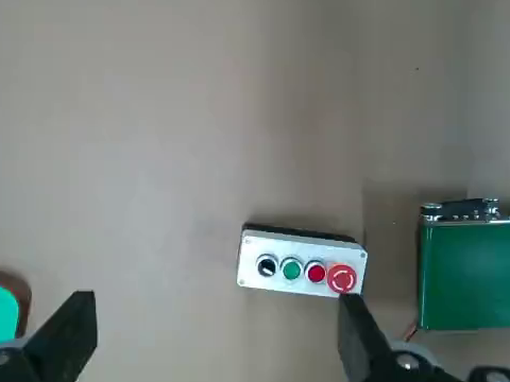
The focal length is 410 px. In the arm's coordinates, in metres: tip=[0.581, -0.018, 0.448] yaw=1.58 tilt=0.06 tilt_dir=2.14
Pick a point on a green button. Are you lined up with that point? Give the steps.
Green button: pixel (290, 266)
Going straight down, the gripper lands at: (226, 171)
Gap right in the picture ≈ 0.084 m
Gap up in the picture ≈ -0.121 m
Picture right, in the arm's axes = (cos(yaw), sin(yaw)) = (cos(1.58), sin(1.58)) = (-0.009, 1.000)
Picture up, in the arm's axes = (-sin(yaw), cos(yaw)) = (-1.000, -0.009)
Move = gap right × picture right + gap up × picture up = 0.084 × (-0.009, 1.000) + (-0.121) × (-1.000, -0.009) = (0.120, 0.085) m
Goal = tip + move = (0.581, -0.018) + (0.120, 0.085) = (0.701, 0.067) m
Distance to move = √(0.120² + 0.085²) = 0.147 m
Lined up (within 0.02 m)? 0.147 ≥ 0.02, so no
